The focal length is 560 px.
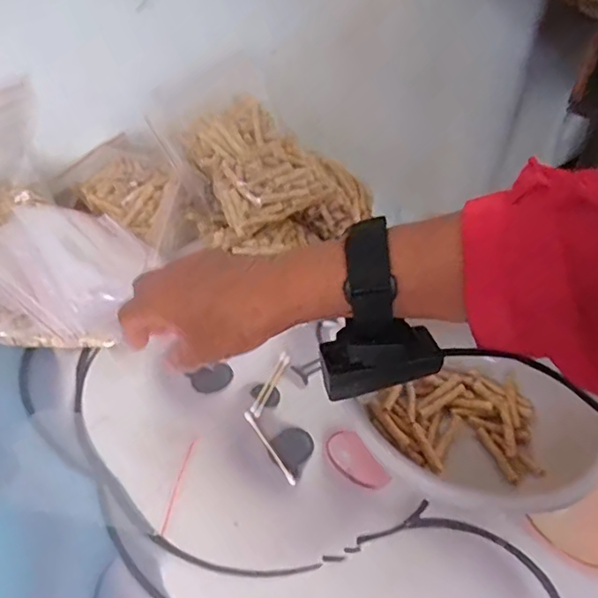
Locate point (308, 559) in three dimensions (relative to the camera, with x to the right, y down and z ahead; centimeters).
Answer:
(0.6, 16.6, 36.0)

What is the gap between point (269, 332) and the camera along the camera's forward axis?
33.2 cm

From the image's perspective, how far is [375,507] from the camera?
39.1cm

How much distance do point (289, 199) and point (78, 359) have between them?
0.230m

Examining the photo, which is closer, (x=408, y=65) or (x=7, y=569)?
(x=7, y=569)

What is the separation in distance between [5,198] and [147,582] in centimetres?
37.8

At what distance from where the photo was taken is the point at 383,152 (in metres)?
1.300

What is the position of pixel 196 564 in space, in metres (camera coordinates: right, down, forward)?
(-0.064, 0.165, 0.351)

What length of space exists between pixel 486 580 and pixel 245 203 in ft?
1.148

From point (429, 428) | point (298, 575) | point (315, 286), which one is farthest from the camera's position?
point (429, 428)

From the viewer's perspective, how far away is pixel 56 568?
0.344m

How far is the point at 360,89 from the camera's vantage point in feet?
3.955

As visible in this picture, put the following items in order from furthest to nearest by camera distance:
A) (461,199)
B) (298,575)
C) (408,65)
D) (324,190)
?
(461,199) > (408,65) > (324,190) > (298,575)

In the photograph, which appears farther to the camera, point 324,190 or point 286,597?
point 324,190

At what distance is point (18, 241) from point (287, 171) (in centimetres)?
23.6

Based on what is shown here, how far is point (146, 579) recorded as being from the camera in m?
0.343

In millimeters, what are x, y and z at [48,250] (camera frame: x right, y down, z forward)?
(-201, -39, 454)

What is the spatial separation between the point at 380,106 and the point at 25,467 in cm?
105.1

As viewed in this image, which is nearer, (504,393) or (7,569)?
(7,569)

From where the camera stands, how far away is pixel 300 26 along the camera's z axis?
114.2 cm

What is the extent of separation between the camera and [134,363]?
0.470 m

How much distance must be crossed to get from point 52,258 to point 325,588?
315mm

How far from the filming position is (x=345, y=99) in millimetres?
1233
